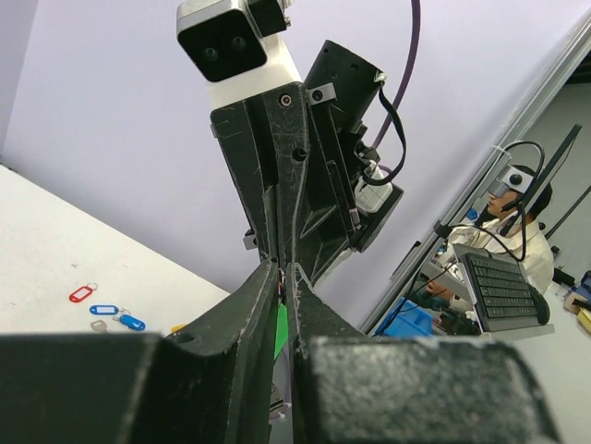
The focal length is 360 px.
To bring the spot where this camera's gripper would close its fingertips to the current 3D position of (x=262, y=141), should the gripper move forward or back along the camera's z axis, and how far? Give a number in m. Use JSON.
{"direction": "forward", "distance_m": 0.061}

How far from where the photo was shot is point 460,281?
2.778 feet

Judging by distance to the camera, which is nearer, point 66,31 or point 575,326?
point 66,31

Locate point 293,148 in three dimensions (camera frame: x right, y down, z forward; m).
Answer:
(0.000, -0.042, 0.196)

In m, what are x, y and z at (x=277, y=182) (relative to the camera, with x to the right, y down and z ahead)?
(-0.009, -0.025, 0.207)

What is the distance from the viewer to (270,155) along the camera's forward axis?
21.1 cm

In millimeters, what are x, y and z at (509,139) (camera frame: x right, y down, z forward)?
(436, -176, 727)

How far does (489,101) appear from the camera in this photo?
72.6 centimetres

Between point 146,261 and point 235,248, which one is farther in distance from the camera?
point 235,248

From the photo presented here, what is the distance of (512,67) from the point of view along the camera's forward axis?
702mm

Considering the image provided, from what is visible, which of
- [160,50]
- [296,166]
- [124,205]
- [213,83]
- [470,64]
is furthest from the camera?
[124,205]

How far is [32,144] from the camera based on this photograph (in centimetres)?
91.2

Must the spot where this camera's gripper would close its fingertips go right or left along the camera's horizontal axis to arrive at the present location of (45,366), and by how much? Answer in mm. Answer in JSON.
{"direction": "left", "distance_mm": 17}

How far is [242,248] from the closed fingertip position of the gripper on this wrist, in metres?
0.781

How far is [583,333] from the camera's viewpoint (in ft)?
7.446

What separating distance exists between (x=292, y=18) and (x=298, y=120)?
0.625m

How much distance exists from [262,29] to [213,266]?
2.594 feet

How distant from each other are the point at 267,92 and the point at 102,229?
2.609 ft

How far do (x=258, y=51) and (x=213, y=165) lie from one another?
0.673 m

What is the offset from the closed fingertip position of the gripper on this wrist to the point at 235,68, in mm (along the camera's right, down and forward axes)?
(-31, -112, 70)

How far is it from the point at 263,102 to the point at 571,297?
3.022 metres

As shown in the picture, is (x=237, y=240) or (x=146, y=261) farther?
(x=237, y=240)

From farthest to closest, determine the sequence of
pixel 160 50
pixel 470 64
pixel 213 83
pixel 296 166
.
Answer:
pixel 160 50 → pixel 470 64 → pixel 213 83 → pixel 296 166

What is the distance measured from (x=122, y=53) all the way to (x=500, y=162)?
0.853 meters

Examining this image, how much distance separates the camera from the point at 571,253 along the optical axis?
2.879 meters

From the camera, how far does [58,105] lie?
87.1 cm

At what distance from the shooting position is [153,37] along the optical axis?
79.0 cm
